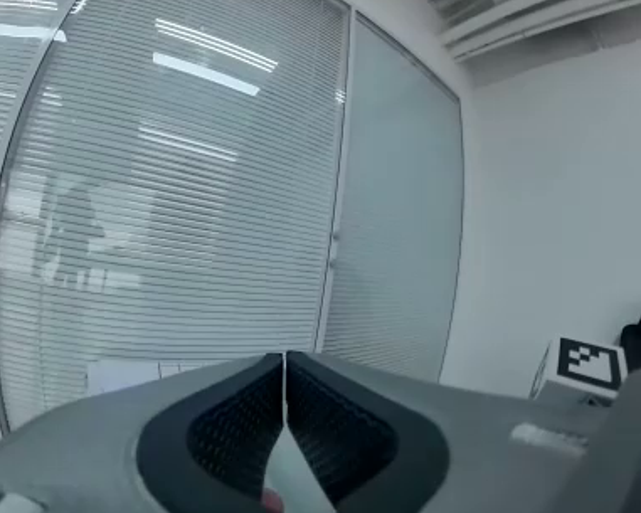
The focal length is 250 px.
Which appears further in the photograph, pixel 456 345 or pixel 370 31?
pixel 456 345

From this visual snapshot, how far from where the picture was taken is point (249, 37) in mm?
714

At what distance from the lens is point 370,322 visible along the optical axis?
1.121 m

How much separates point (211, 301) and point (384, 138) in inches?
39.96

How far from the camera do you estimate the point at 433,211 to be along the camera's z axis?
1.355 meters

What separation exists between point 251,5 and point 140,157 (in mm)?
764

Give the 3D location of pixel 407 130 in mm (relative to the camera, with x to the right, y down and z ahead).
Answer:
(473, -653, 1216)

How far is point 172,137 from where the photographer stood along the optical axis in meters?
0.620

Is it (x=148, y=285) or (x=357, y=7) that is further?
(x=357, y=7)

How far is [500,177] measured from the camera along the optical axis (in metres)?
1.512

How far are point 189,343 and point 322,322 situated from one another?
0.480 meters

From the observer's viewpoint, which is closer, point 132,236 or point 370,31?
point 132,236

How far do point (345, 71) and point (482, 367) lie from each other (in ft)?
5.976

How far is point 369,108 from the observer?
1.051 metres

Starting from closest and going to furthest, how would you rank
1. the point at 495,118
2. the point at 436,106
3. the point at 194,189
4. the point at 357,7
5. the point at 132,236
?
the point at 132,236
the point at 194,189
the point at 357,7
the point at 436,106
the point at 495,118

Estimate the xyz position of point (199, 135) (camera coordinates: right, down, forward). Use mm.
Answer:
(-366, -367, 664)

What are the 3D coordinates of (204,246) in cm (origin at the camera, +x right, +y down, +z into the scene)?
(-34.3, -2.6, 70.4)

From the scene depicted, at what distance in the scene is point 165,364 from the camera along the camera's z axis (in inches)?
23.62

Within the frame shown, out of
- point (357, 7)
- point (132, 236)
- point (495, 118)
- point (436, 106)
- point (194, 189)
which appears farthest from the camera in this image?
point (495, 118)

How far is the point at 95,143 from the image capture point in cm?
49.7

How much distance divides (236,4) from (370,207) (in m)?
1.004

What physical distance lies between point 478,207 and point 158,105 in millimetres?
1921

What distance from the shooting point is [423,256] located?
131.6 cm
